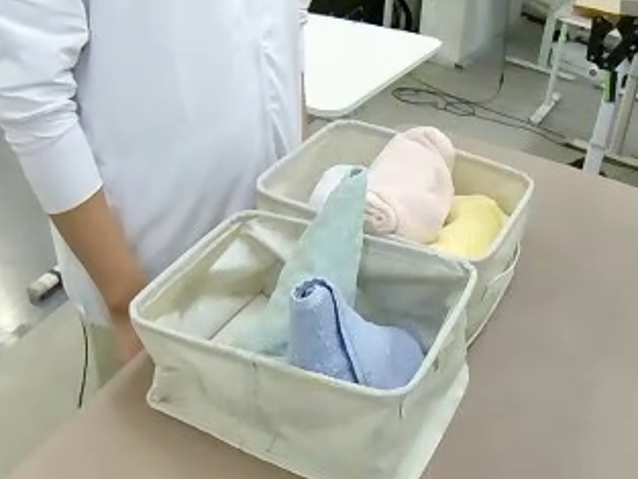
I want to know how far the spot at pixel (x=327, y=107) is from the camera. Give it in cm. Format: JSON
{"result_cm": 140.1}
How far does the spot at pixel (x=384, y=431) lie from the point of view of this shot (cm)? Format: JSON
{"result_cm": 57.8}
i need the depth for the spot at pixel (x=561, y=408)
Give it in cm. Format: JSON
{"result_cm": 73.5}
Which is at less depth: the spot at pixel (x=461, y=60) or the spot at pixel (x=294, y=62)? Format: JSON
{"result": "spot at pixel (x=294, y=62)"}
